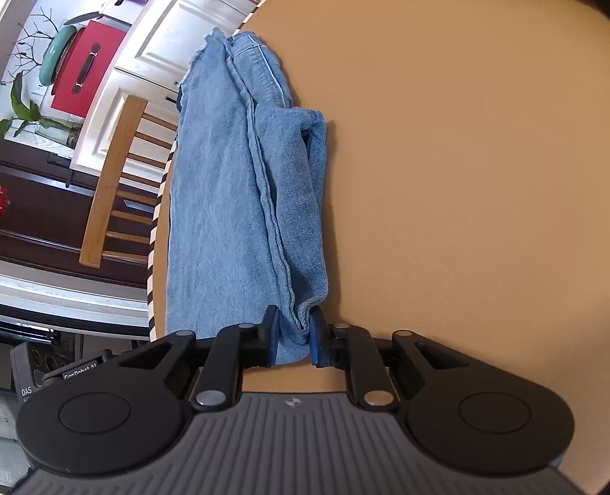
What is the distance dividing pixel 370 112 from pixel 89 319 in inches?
89.95

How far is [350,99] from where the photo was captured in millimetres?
181

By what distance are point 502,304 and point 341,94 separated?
0.174 m

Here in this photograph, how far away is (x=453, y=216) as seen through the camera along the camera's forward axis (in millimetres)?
119

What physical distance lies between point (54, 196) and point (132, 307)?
1027 millimetres

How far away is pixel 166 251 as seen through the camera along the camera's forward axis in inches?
14.99

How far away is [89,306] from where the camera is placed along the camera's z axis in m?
1.649

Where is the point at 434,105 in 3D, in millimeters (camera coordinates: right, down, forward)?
(79, -81, 134)

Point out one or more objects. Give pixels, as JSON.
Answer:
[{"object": "jeans", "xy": [236, 198]}]

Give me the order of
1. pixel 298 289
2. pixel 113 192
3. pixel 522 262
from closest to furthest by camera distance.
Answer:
pixel 522 262
pixel 298 289
pixel 113 192

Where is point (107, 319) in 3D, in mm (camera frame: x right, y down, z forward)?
(-1429, 546, 1782)

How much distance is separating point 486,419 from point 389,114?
0.165 meters

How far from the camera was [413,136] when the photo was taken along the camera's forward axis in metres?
0.141

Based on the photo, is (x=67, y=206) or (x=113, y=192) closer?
(x=113, y=192)

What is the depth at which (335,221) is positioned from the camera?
0.557 feet

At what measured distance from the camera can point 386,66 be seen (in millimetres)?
163

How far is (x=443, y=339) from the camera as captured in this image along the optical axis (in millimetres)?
111

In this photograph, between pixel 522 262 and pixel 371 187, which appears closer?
pixel 522 262
